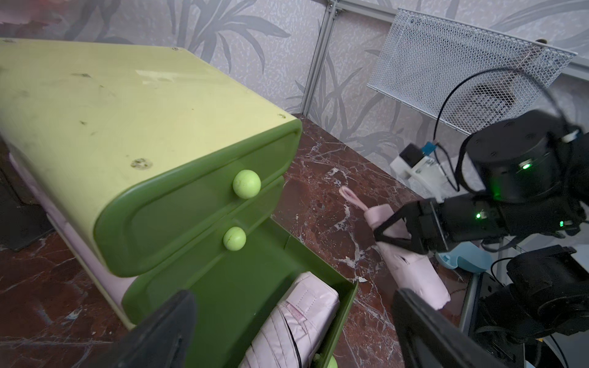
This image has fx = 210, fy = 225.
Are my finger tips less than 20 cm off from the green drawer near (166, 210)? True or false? true
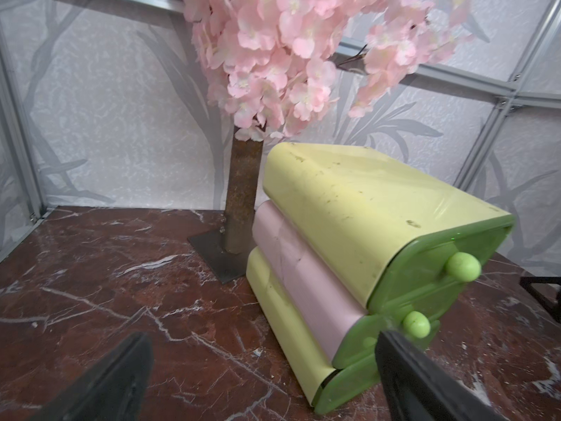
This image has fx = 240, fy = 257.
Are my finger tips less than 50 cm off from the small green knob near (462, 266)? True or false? true
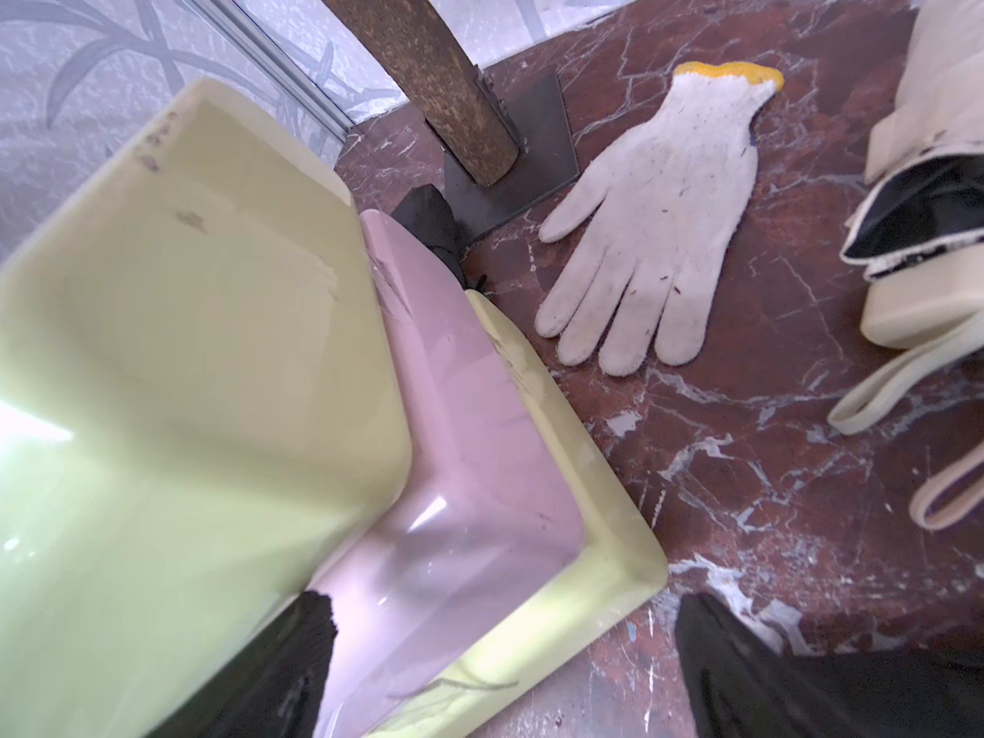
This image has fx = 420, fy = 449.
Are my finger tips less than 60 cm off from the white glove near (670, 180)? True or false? true
